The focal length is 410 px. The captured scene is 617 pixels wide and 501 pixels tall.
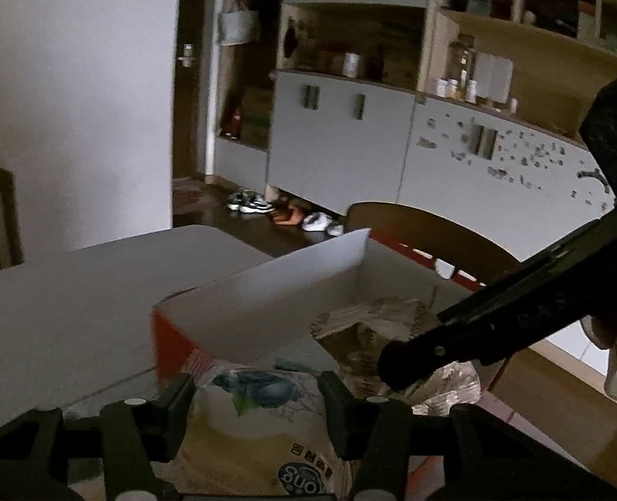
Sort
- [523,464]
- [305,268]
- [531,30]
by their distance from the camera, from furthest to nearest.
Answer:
[531,30] > [305,268] > [523,464]

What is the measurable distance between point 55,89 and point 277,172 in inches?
71.53

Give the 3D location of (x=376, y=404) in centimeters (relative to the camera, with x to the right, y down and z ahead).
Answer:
(1.9, 4.0, 10.1)

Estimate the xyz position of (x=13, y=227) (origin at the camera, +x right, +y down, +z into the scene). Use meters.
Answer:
(-0.810, -0.080, 0.914)

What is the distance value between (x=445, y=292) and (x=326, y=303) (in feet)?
0.43

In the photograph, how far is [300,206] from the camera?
2.73 meters

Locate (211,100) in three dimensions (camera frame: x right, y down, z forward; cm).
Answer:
(-68.6, -110.8, 278.9)

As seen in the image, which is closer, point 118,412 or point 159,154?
point 118,412

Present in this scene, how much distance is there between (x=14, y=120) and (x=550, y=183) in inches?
79.51

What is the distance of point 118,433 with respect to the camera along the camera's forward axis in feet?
0.25

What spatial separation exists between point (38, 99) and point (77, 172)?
0.868 ft

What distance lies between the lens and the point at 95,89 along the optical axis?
100.6 centimetres

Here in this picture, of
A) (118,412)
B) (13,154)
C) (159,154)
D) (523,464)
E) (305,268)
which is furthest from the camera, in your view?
(159,154)

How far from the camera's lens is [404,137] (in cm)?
202.5

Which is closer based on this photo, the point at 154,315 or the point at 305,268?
the point at 154,315

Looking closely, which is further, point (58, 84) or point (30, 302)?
point (58, 84)

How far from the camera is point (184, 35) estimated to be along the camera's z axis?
260.2 centimetres

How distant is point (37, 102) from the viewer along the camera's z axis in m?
0.89

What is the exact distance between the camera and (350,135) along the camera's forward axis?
223.3 centimetres

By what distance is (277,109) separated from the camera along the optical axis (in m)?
2.52

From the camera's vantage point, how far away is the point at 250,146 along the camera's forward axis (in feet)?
9.15

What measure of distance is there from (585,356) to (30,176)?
2.41m

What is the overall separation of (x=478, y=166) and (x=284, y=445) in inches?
76.69
